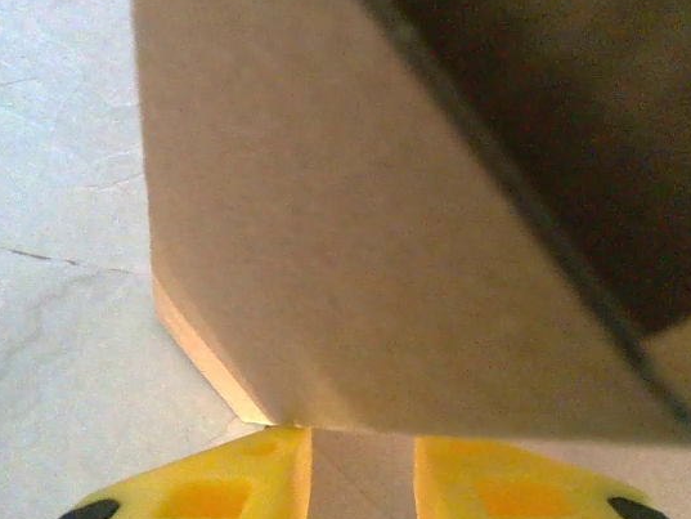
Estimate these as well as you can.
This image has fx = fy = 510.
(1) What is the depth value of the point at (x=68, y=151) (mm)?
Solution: 159
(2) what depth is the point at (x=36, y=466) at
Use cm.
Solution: 12.7
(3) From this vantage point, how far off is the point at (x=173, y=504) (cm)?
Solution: 6.7
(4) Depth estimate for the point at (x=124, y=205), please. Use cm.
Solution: 15.7
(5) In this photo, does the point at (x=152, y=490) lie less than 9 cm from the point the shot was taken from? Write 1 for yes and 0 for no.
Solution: 1
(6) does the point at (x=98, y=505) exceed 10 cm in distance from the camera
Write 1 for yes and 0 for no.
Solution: 0
